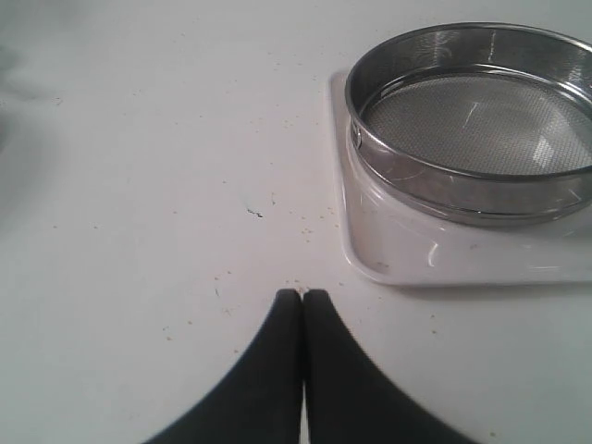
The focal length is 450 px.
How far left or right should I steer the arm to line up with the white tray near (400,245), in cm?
6.8 centimetres to the right
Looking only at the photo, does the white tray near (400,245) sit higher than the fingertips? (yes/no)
yes
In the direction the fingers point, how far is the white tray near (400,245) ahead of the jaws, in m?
~0.169 metres
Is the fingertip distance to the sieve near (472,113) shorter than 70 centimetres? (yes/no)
yes
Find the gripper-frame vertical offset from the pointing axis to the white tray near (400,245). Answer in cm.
6.0 centimetres down
